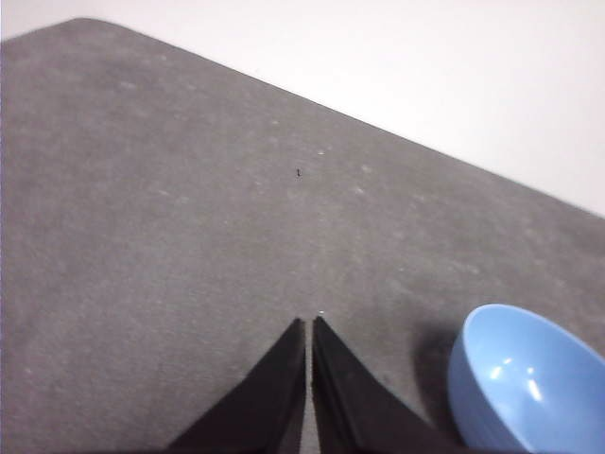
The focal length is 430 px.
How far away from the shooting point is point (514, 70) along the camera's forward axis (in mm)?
667

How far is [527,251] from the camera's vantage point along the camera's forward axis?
1.788 ft

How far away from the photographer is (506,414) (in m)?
0.287

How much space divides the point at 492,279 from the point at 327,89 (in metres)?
0.397

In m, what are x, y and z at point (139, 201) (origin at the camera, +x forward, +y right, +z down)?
(0.328, -0.129, -0.020)

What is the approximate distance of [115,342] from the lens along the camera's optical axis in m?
0.228

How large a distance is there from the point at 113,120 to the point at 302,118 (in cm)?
27.8

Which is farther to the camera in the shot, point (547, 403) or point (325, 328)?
point (547, 403)

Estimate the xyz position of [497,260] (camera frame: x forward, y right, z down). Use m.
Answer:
(0.492, 0.215, 0.038)

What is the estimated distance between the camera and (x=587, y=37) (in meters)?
0.640

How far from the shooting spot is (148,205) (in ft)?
1.076

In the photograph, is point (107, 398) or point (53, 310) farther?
point (53, 310)

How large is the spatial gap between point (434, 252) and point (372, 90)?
34.3 centimetres

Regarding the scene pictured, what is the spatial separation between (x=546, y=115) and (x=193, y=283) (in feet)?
2.182

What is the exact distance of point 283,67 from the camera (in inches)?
26.34

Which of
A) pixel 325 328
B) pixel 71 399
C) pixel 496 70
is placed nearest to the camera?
pixel 325 328

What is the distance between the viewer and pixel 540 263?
53.1cm

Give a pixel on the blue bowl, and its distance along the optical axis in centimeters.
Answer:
(525, 377), 31.1 centimeters
